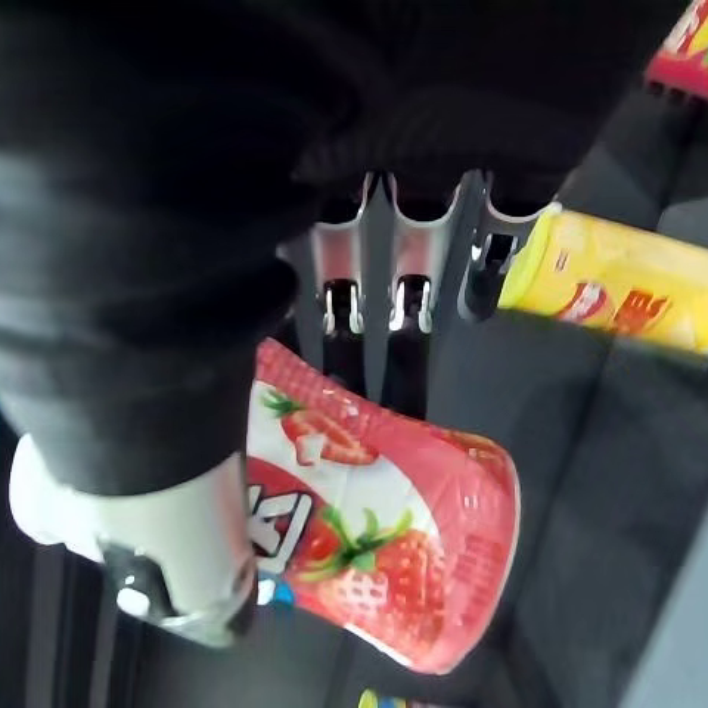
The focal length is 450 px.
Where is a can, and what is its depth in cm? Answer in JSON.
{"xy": [598, 273], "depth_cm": 26.3}
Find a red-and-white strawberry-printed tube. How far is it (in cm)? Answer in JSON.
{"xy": [440, 502], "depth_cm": 10.2}
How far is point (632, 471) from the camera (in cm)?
39.2
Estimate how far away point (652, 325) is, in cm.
27.2
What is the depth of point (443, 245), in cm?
13.9
